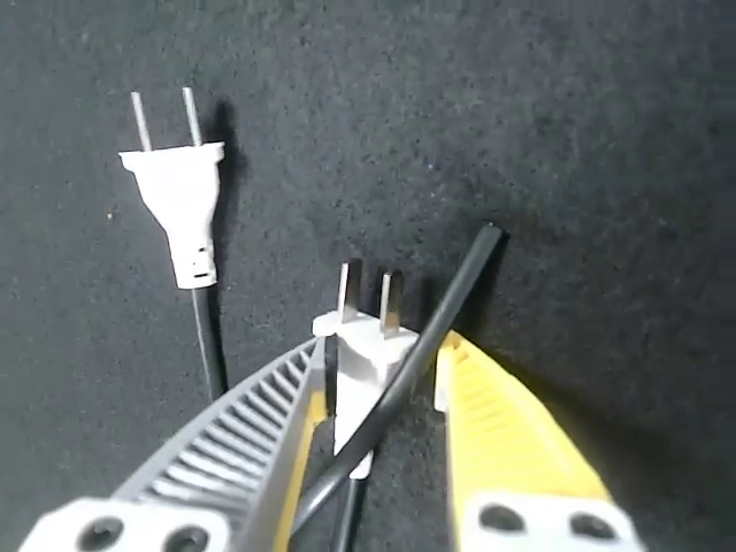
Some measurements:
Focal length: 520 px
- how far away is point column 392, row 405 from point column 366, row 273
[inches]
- About 1.6in
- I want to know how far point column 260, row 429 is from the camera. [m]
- About 0.097m
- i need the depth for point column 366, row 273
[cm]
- About 14.5cm
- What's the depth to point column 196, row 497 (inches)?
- About 3.2in
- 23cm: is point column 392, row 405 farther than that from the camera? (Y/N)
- N
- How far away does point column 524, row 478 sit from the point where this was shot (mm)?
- About 84mm
